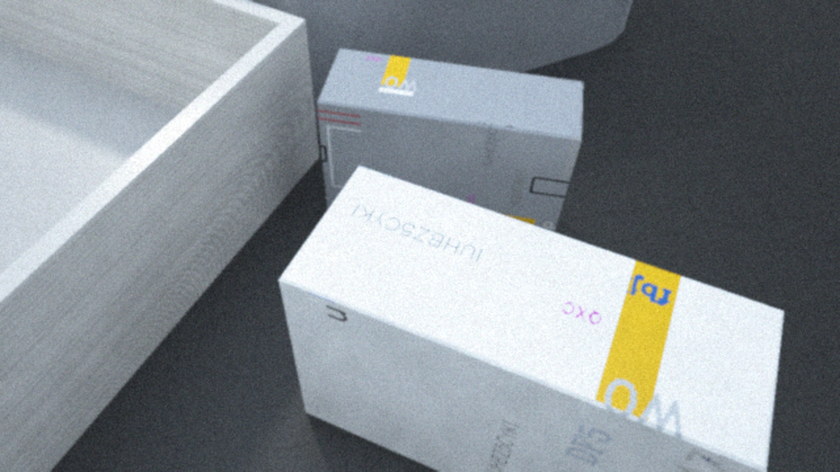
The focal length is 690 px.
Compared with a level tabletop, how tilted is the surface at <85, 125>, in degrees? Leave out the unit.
0
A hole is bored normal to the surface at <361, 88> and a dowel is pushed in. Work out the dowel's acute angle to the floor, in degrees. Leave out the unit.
90
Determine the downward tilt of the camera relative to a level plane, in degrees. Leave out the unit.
51
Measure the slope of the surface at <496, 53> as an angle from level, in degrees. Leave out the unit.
90
